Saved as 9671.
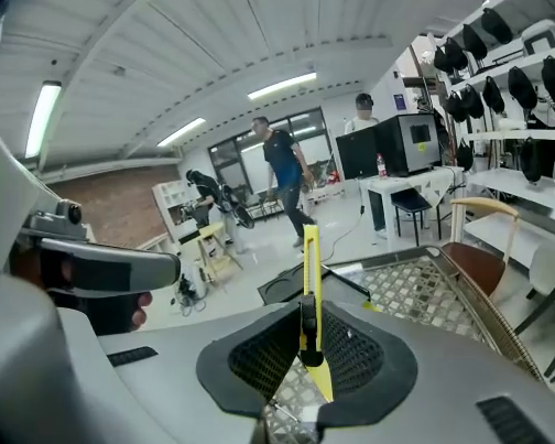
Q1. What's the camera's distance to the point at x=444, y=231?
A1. 1.20 m

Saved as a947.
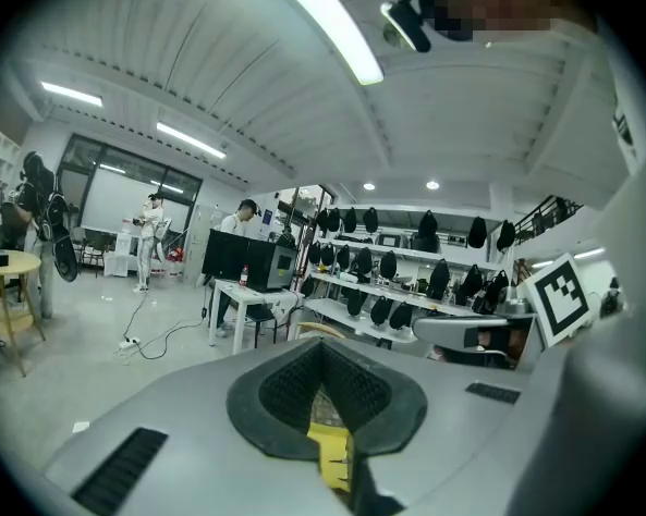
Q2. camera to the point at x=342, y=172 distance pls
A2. 2.58 m

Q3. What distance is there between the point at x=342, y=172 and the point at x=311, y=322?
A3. 2.42 m

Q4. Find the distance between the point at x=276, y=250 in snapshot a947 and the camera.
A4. 1.41 m

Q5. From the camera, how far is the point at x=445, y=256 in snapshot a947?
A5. 1.18 m

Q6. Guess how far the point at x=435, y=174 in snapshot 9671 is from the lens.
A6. 0.85 m

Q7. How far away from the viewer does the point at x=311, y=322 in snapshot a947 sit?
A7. 1.19 m

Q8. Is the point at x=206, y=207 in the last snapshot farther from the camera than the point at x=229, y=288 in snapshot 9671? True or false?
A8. true

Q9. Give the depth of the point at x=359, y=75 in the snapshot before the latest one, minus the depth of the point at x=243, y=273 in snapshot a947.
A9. 1.32 m

